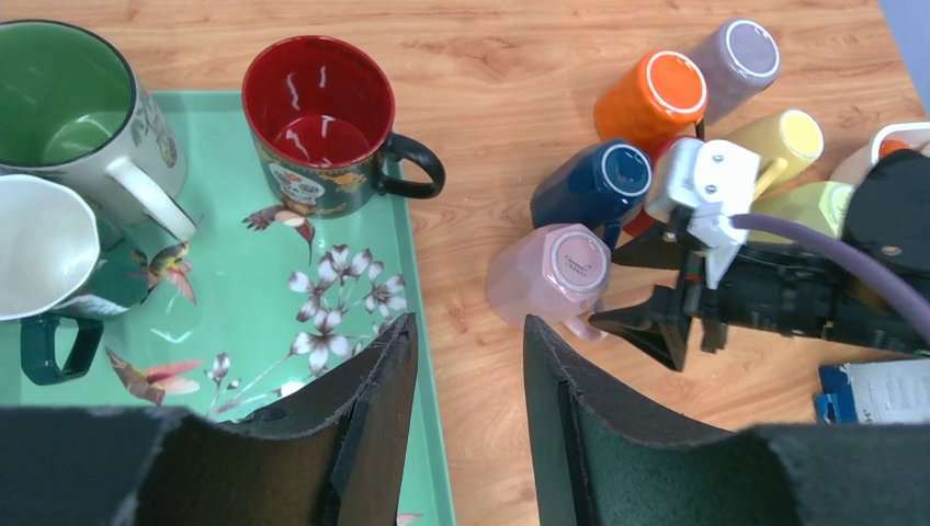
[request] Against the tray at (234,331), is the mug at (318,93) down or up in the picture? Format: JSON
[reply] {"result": "up"}
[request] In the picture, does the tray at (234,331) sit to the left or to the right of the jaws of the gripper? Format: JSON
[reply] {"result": "left"}
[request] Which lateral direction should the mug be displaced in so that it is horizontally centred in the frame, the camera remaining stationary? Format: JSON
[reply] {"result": "right"}
